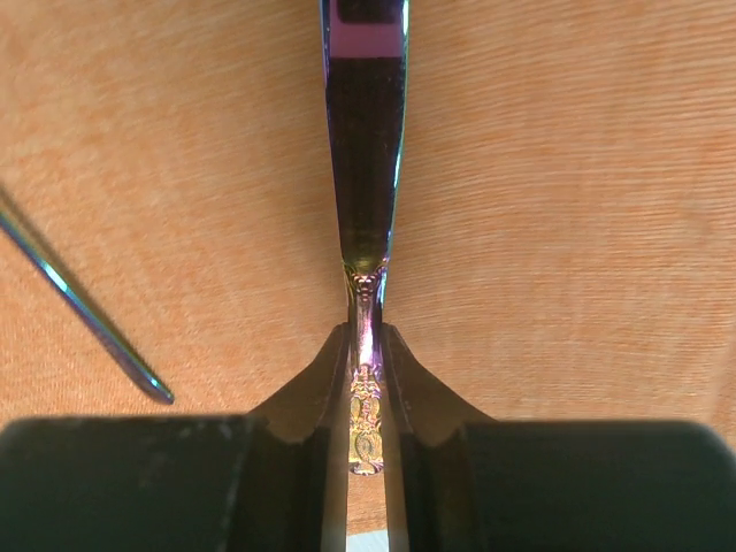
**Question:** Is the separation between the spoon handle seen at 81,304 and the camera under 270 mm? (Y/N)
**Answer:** Y

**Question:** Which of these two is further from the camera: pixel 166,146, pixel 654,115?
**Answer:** pixel 166,146

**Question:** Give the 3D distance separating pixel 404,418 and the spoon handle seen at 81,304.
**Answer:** ~148 mm

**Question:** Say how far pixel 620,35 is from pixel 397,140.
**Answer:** ~55 mm

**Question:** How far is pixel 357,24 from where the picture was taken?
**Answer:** ~94 mm

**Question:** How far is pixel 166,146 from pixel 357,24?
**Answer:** ~69 mm

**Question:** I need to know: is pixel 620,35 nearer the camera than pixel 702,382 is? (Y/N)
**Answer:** Y

